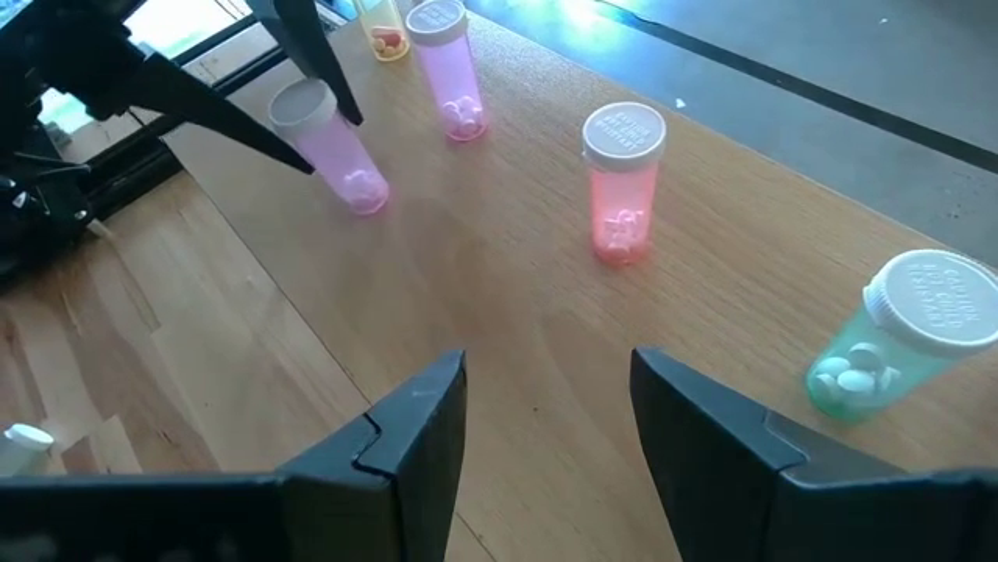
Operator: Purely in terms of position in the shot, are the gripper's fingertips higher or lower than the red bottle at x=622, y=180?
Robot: Lower.
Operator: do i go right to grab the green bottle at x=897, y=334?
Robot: Yes.
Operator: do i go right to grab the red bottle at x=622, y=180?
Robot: Yes.
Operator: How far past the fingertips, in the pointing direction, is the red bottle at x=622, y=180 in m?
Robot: 0.072
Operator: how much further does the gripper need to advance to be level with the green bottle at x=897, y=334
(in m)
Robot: 0.010
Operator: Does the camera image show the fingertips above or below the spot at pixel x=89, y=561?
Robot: Above.
